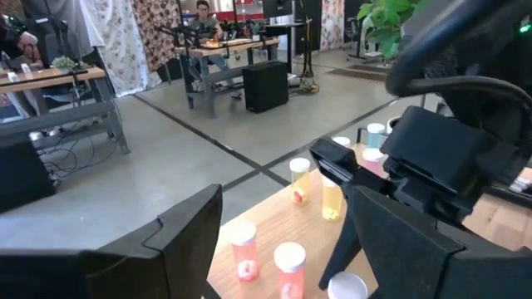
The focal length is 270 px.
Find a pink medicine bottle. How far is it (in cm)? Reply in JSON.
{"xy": [244, 232], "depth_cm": 25.6}
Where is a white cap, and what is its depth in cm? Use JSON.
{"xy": [288, 254], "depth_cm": 22.9}
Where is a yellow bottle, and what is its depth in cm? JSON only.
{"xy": [300, 164], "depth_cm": 36.2}
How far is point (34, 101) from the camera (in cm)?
246.3
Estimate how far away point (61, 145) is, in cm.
293.6
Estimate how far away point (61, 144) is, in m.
2.62
